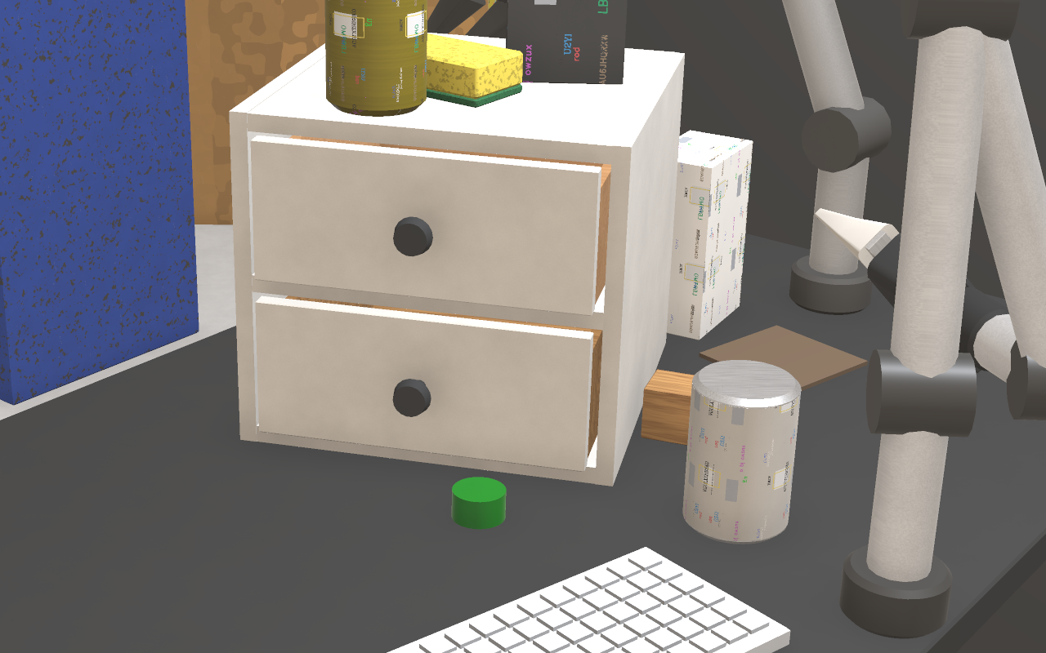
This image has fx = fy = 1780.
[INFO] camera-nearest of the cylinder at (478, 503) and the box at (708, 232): The cylinder
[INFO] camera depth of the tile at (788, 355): 1.52 metres
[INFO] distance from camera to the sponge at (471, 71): 1.27 metres
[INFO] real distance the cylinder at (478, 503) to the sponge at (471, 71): 0.31 metres
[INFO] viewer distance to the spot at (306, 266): 1.27 metres
